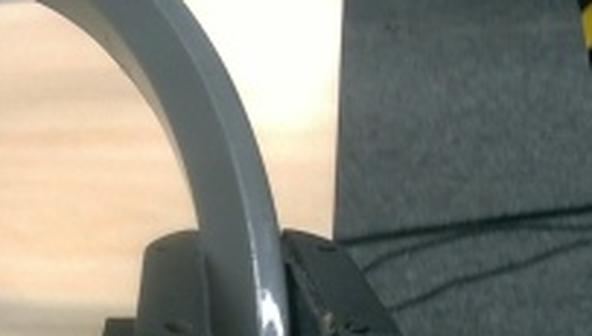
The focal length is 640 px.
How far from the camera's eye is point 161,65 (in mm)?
111

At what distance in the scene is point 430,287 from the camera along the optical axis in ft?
3.22

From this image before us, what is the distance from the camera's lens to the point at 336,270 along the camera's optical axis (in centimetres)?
9.0

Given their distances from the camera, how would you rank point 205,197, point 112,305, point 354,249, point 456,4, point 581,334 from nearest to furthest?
point 205,197
point 112,305
point 581,334
point 354,249
point 456,4

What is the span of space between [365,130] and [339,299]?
110.9 cm

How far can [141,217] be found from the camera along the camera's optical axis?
0.972 feet

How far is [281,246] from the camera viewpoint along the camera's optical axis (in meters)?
0.09

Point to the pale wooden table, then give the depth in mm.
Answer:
(1,182), 316 mm

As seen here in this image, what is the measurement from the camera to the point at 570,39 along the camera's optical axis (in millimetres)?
1284

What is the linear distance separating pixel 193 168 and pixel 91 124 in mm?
256

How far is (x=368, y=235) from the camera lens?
3.425 ft

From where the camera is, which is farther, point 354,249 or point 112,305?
point 354,249

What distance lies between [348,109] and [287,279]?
1132 millimetres

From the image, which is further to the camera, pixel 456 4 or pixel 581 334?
pixel 456 4

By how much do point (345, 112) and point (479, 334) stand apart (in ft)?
1.53

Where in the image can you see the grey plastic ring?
(205, 153)

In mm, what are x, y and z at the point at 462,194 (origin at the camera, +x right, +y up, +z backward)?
(261, -45, -1085)

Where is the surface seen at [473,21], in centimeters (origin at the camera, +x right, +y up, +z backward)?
(33.1, 27.5, -133.5)

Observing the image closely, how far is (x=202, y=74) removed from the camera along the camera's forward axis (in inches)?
4.19
